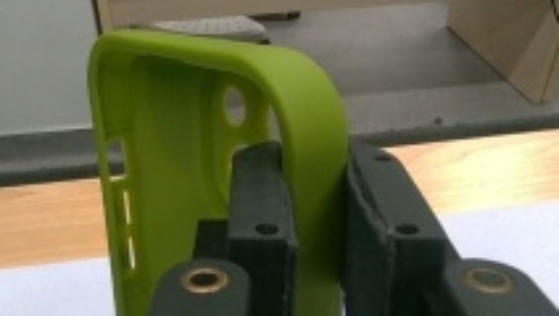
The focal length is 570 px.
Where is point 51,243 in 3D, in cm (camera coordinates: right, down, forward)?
(-13.5, 5.1, 33.0)

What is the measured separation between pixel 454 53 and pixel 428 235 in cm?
197.8

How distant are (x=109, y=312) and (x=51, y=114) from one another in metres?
1.208

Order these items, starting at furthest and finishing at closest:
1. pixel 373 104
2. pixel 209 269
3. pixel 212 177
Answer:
pixel 373 104 → pixel 212 177 → pixel 209 269

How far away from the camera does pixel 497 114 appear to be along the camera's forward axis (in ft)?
5.405

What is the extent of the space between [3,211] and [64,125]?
1.104m

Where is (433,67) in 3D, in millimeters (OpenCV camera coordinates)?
(496, -294, 1871)

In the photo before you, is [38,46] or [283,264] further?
[38,46]

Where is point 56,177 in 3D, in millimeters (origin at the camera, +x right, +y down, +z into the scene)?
(-538, 48, 1349)

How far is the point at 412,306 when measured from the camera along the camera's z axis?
0.259ft

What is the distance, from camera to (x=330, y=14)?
219.6 cm

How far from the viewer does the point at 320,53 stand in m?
1.932

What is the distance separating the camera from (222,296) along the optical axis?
0.069 m

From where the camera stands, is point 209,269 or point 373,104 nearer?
point 209,269

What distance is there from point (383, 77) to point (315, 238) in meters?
1.754

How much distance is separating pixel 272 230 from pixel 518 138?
1.286ft

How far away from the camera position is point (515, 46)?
1.743m

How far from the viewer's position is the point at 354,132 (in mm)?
1568

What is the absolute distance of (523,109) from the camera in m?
1.673

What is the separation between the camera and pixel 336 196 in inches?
4.02

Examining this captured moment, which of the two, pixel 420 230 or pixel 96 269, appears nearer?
pixel 420 230

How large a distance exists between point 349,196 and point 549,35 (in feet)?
5.588

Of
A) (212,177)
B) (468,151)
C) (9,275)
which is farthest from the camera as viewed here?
(468,151)
